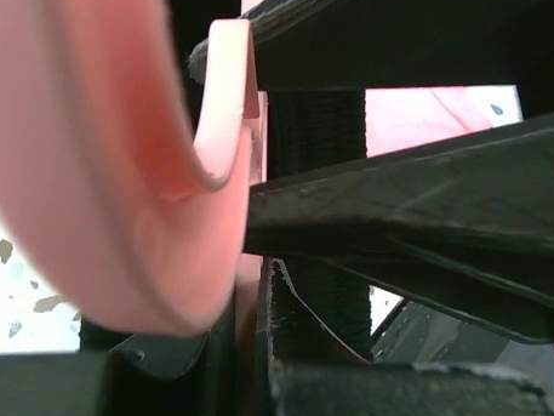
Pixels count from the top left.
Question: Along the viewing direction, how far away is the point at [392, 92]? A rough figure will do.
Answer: That's 52 cm.

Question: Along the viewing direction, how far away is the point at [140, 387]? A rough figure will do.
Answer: That's 4 cm.

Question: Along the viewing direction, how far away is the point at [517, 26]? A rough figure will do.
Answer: That's 9 cm.

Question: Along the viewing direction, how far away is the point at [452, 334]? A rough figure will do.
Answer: That's 50 cm.

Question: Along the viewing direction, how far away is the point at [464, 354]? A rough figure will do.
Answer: That's 49 cm.

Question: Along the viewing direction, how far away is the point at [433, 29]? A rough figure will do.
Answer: That's 9 cm.

